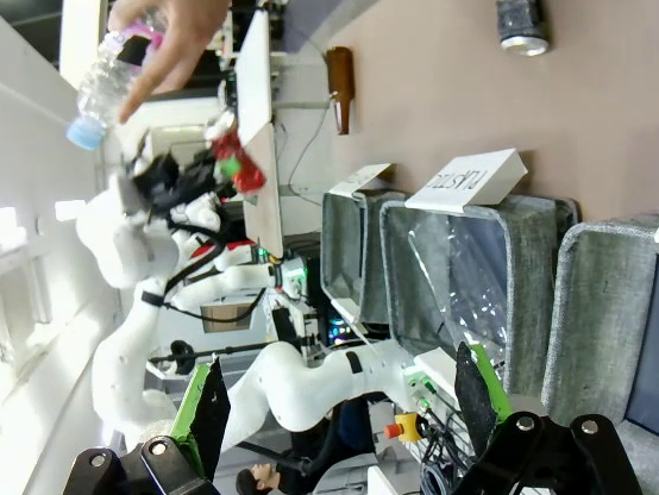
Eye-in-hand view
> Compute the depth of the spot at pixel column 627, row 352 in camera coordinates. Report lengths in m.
About 0.316 m from the camera.
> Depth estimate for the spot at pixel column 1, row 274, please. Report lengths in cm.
239.1 cm.
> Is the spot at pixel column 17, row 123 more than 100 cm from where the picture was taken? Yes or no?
Yes
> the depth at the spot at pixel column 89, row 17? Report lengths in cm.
Close to 464.7 cm.
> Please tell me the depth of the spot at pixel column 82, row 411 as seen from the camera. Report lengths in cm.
It's roughly 336.6 cm from the lens.
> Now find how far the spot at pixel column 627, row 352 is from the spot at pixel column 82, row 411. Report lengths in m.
I'd say 4.219 m.
